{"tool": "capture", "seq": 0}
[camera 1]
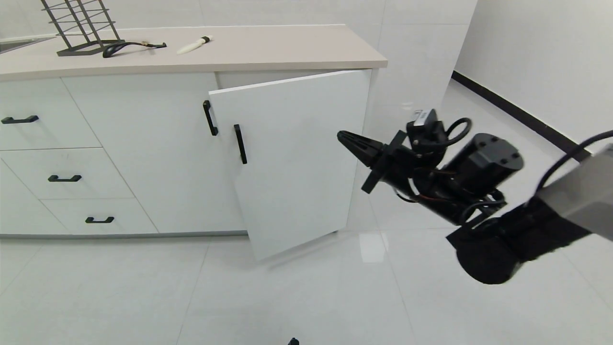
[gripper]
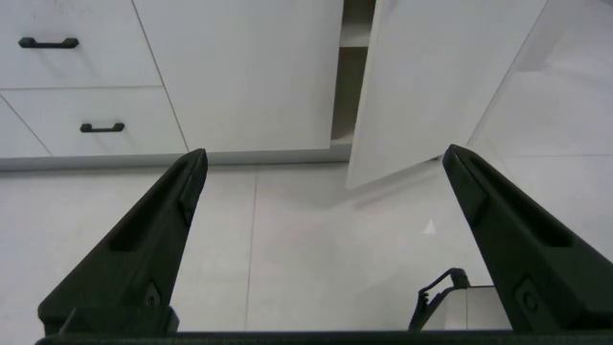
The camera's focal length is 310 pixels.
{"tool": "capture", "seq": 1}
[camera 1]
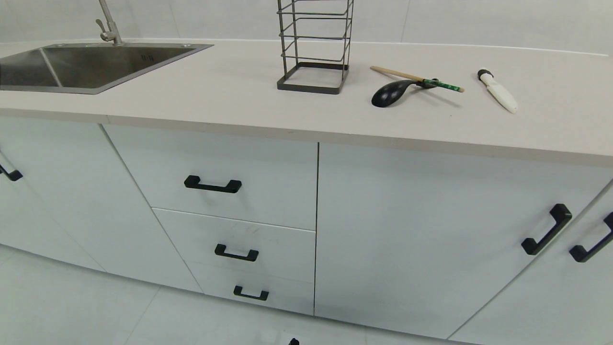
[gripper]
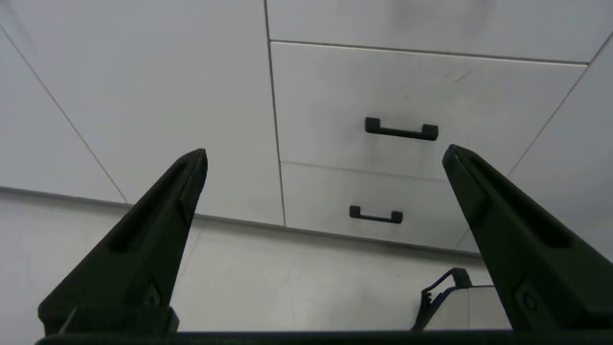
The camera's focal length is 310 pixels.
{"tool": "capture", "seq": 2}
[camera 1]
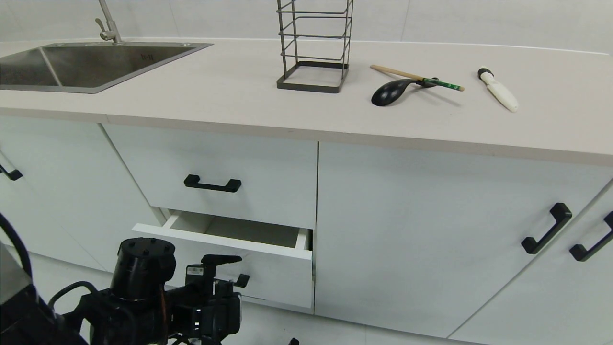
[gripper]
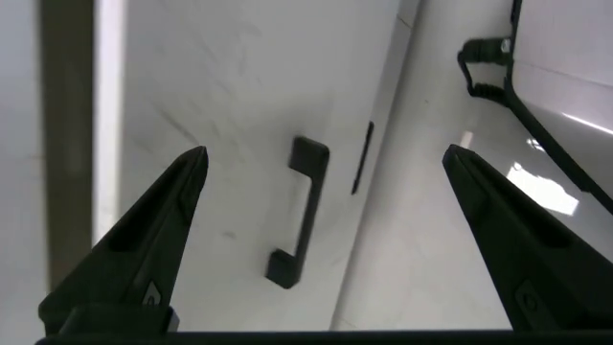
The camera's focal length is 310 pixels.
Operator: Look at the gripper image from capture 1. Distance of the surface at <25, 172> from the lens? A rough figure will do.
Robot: About 27 inches
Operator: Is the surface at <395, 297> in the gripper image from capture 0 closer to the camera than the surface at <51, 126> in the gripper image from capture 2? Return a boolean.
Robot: False
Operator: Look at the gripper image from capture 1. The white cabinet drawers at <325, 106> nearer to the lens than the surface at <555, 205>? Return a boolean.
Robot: True
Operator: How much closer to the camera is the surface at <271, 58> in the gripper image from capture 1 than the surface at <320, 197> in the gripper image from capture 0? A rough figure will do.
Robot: 19 inches
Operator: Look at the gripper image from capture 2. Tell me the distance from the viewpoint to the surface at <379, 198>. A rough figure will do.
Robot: About 24 inches
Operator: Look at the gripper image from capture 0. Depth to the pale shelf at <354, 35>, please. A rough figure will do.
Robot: About 26 inches
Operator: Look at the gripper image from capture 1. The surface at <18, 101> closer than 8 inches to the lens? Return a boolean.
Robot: False
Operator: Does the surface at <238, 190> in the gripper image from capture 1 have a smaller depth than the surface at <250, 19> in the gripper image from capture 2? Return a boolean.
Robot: False
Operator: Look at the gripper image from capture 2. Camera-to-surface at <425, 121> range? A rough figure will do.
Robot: About 22 inches
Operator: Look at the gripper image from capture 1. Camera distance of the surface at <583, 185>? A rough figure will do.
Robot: About 19 inches
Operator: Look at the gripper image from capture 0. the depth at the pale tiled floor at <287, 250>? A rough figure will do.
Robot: About 31 inches
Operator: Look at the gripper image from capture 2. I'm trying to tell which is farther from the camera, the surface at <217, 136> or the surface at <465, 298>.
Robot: The surface at <465, 298>
